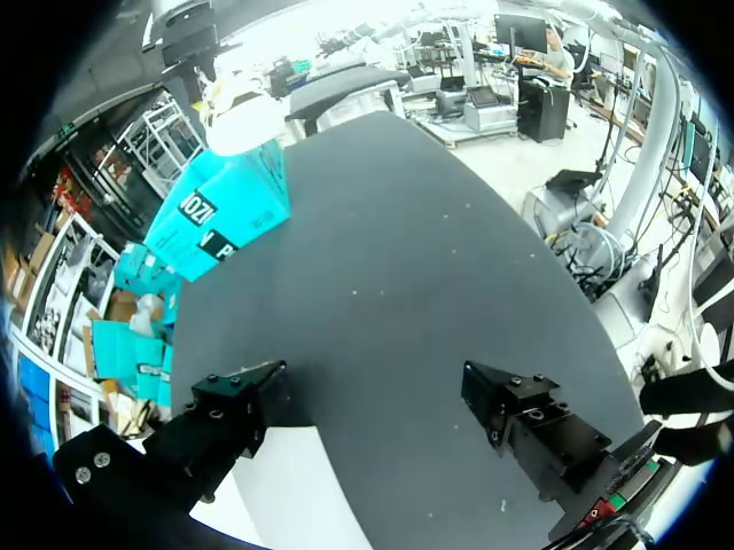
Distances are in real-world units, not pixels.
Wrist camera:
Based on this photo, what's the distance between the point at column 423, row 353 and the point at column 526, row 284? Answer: They're about 15.2 cm apart.
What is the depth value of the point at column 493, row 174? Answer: The point at column 493, row 174 sits about 140.5 cm away.
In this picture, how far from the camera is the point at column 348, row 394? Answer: 24.6 cm, roughly.
